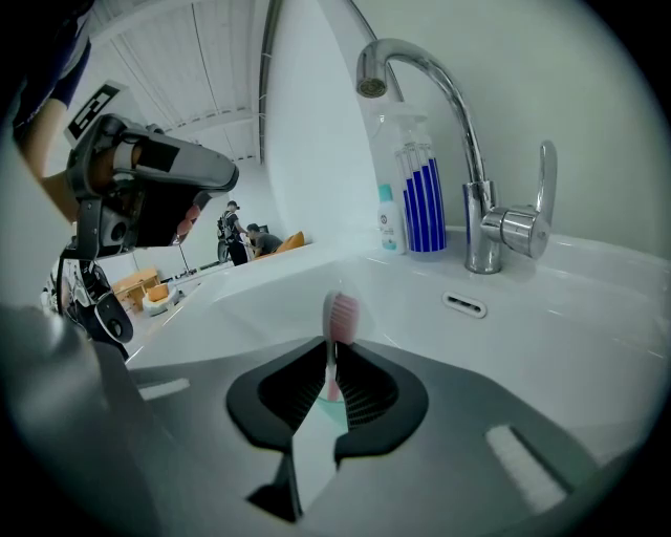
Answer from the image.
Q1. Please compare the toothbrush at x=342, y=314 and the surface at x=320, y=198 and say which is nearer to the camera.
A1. The toothbrush at x=342, y=314

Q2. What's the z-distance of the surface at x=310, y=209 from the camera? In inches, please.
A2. 38.9 inches

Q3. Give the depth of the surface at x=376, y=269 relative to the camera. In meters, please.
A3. 0.290 meters

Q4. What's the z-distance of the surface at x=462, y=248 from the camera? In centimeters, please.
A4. 20.1 centimeters

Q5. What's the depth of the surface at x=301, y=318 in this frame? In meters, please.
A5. 0.366 meters

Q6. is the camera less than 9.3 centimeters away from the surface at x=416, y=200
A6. No

